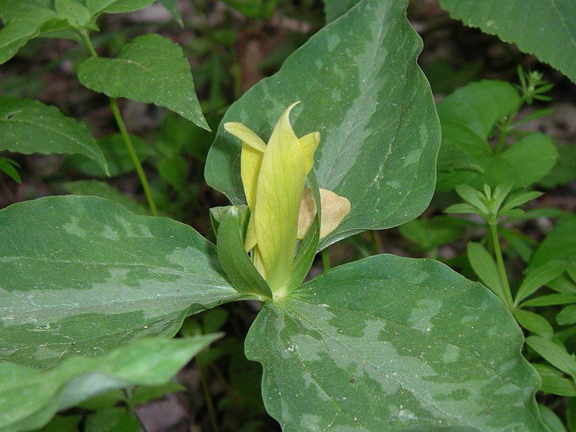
The yellow flower, length end to end in inches?
Answer:
Around 1.9 in.
Please work out how wide the yellow flower is. In inches, please.
Answer:
Around 1.0 in.
What's the physical length of the green sepal near (307, 241) in inches?
Answer:
Around 1.4 in.
